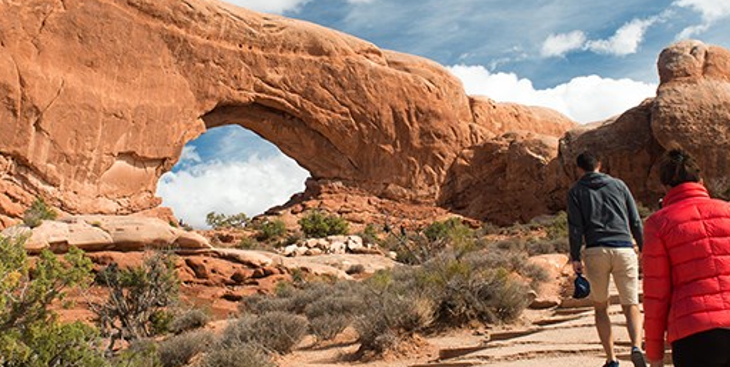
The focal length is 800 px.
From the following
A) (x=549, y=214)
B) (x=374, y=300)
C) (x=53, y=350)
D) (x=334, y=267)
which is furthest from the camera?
(x=549, y=214)

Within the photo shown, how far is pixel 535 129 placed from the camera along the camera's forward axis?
3844 centimetres

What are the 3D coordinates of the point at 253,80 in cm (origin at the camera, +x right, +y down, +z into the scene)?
(-405, -371, 2865)

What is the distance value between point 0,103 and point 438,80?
1898 cm

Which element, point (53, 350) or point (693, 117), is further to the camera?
point (693, 117)

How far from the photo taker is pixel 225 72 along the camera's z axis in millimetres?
27745

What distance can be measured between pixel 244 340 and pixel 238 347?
2132mm

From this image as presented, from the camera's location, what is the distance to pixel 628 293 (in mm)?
6384

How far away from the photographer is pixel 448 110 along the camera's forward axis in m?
34.6

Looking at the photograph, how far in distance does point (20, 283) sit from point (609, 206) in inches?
223

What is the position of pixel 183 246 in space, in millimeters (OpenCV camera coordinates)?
(-4422, 1521, 19316)

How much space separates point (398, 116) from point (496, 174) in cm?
488

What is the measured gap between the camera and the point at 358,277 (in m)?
20.2

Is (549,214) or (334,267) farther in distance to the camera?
(549,214)

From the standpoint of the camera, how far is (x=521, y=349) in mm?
7997

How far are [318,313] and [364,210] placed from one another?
1870 centimetres

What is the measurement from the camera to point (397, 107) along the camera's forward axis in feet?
108

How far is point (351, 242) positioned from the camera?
24.7 m

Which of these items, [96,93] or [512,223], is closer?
[96,93]

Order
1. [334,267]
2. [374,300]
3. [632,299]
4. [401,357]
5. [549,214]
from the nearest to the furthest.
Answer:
[632,299] → [401,357] → [374,300] → [334,267] → [549,214]

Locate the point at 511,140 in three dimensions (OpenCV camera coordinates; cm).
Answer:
(608, -182, 3419)

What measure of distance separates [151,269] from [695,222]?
13.1 metres

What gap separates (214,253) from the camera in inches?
767
